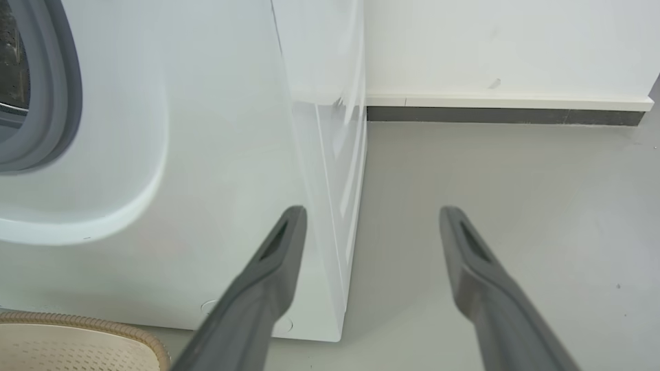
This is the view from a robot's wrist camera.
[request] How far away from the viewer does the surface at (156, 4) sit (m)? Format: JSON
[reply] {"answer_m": 0.179}
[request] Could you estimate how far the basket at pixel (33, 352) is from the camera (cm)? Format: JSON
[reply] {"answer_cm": 44.0}
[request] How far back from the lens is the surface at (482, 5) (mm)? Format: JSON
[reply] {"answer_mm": 659}
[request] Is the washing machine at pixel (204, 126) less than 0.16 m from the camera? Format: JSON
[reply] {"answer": false}
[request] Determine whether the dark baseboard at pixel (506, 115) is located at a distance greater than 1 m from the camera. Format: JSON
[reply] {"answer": false}
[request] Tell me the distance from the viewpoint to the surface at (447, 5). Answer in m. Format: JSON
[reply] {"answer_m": 0.675}
